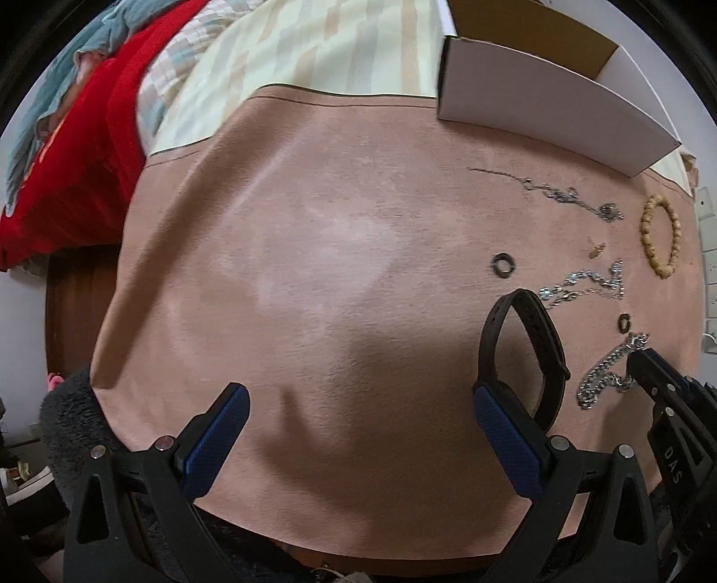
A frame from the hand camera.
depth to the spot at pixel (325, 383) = 14 cm.
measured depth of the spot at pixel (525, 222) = 14 cm.
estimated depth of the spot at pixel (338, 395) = 14 cm.
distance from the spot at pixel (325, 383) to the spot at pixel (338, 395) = 1 cm.
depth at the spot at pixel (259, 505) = 15 cm.
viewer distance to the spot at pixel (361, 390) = 14 cm.
